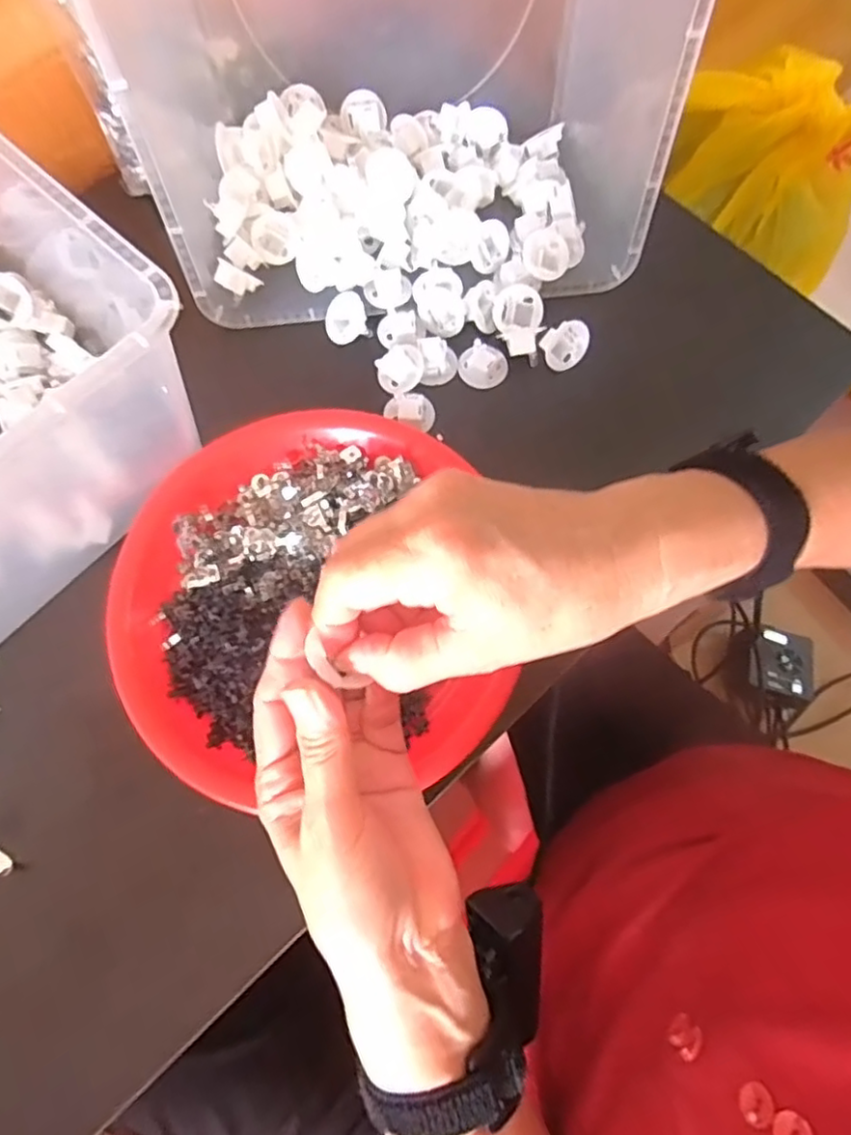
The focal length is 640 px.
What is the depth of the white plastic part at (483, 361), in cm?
42.7
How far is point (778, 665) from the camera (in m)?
0.72
